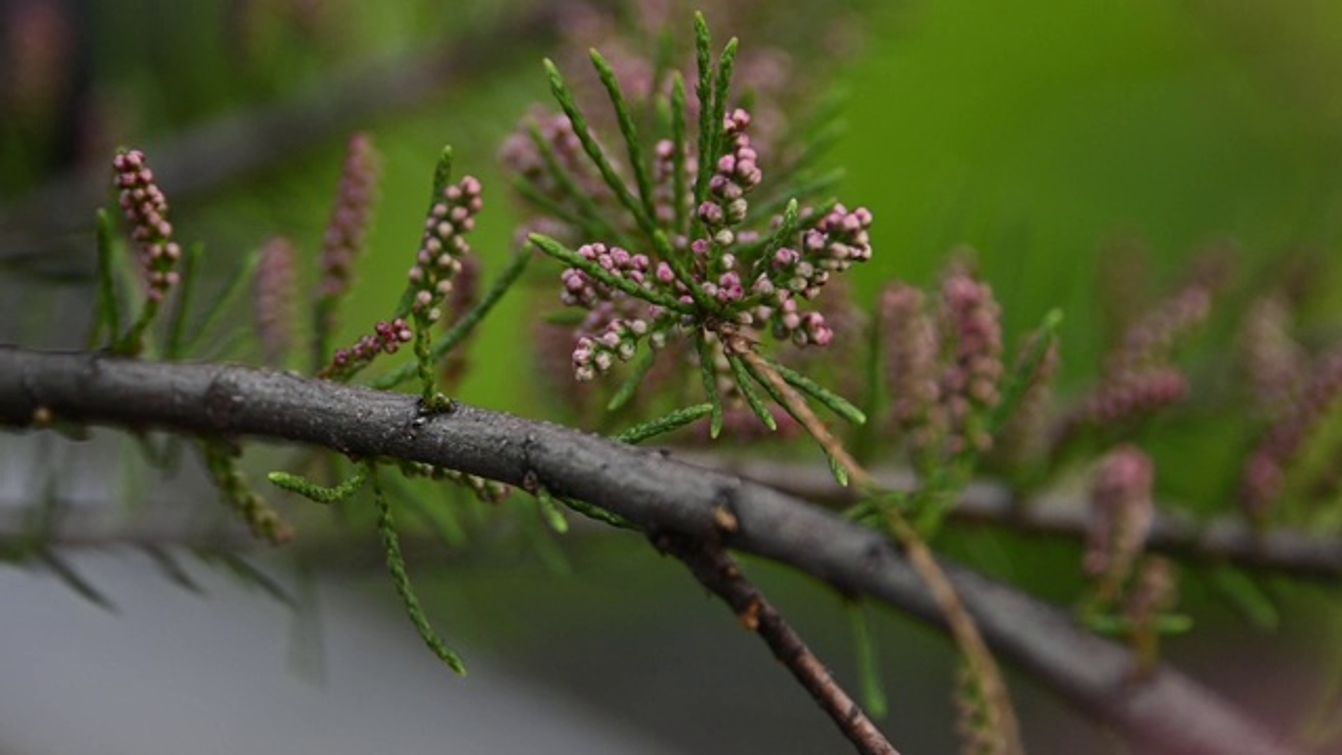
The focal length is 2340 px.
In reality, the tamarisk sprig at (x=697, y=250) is 2.6 cm wide.
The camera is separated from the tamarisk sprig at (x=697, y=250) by 20.1 cm.
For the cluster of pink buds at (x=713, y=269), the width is 1.6 cm.
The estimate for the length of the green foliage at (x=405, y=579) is 1.9 cm.
